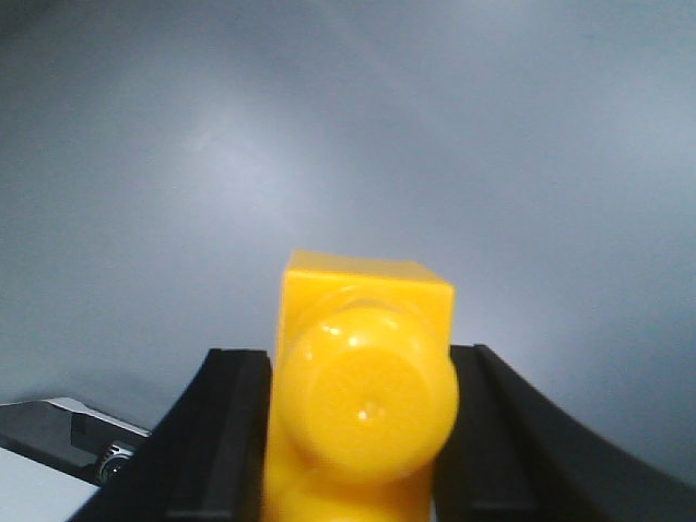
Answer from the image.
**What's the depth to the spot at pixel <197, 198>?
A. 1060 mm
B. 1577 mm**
A

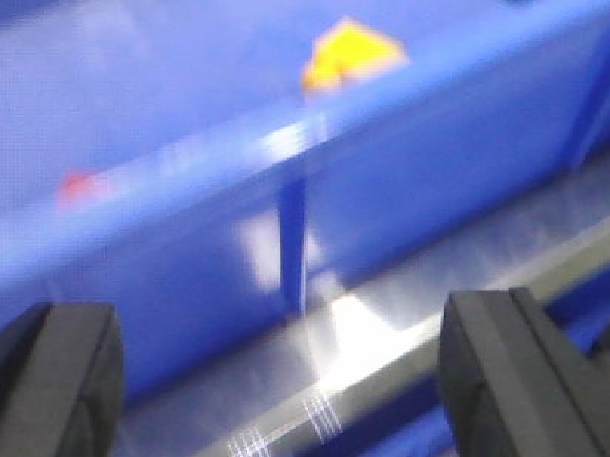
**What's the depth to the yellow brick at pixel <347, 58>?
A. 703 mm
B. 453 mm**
B

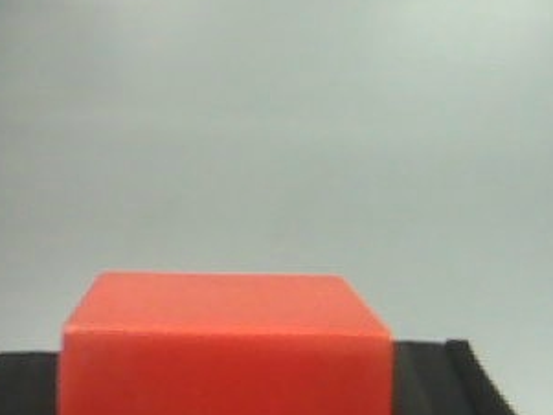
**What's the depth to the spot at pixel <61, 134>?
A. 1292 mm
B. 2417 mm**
A

